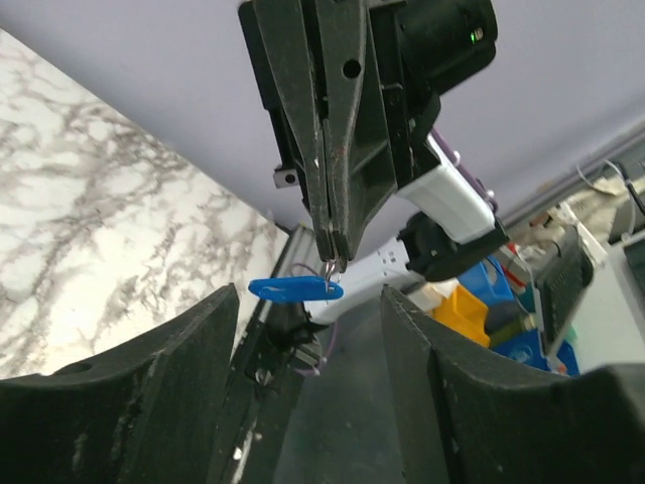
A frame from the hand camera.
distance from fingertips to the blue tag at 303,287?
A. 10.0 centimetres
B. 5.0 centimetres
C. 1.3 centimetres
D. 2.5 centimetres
D
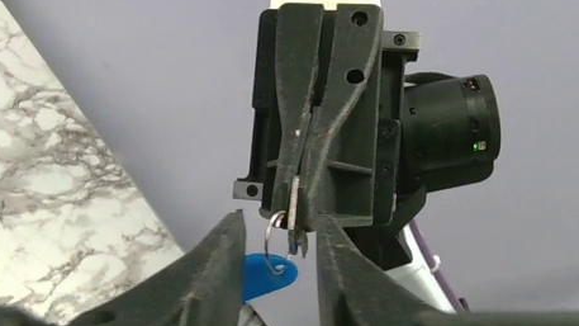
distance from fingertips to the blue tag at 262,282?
2.1 centimetres.
